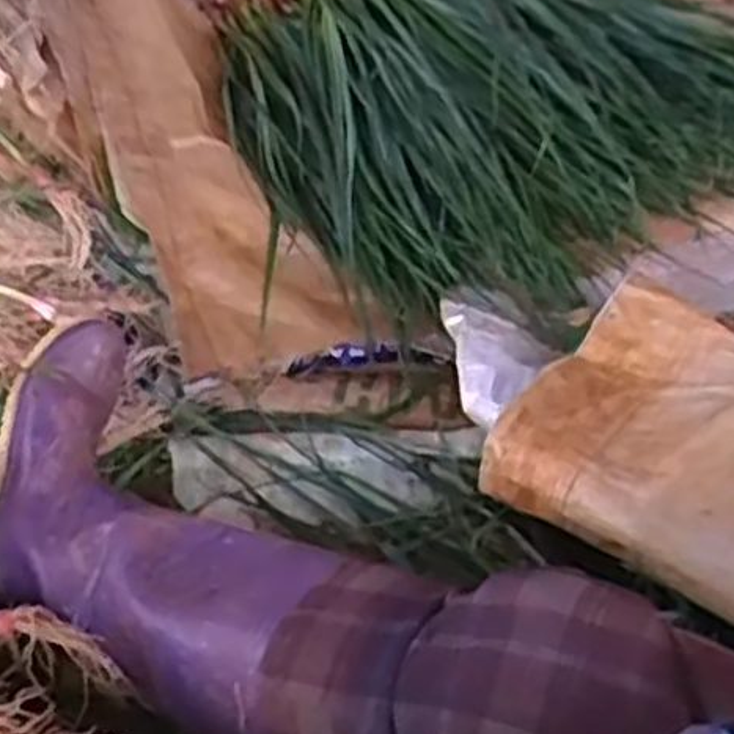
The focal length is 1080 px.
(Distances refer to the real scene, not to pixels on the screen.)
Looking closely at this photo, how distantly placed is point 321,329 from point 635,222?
0.33m

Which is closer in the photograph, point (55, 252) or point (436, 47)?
point (55, 252)

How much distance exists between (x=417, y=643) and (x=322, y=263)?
496 millimetres

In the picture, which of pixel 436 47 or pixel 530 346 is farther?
pixel 436 47

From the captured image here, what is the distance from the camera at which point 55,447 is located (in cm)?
76.3

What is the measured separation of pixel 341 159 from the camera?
40.55 inches

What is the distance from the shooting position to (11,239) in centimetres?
91.1

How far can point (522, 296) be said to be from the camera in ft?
3.23

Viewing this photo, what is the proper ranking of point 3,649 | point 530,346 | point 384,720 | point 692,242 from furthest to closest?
point 692,242, point 530,346, point 3,649, point 384,720

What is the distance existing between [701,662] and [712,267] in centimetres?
65.8

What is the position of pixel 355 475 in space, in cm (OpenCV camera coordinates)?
(-0.9, 8.6, 85.1)

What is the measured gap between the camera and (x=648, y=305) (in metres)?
0.89

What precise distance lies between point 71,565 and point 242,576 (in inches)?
5.25

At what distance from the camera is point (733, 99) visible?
1.11m

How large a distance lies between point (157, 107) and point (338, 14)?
0.726 feet

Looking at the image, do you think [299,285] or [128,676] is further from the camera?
[299,285]

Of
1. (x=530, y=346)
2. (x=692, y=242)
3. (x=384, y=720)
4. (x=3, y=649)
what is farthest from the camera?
(x=692, y=242)

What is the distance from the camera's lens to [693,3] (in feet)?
4.05

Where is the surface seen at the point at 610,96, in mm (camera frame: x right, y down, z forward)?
(241, -265, 1078)

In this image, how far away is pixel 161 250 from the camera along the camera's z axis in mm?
955

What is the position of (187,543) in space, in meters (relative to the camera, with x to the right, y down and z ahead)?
(-0.115, 0.113, 0.694)

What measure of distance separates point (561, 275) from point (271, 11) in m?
0.46

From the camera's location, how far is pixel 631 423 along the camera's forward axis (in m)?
0.78
